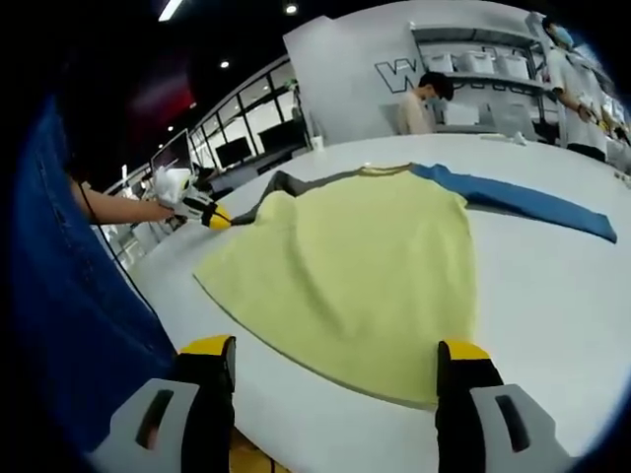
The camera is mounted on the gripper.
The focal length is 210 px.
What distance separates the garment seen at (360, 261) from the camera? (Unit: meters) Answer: 0.208 meters
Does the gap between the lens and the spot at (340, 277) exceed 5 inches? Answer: Yes
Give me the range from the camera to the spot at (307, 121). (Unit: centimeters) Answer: 238.1 centimeters
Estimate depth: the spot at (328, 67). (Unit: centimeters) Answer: 200.8 centimeters
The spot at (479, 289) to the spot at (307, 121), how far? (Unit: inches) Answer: 111.6 inches
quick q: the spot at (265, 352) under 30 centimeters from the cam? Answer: Yes
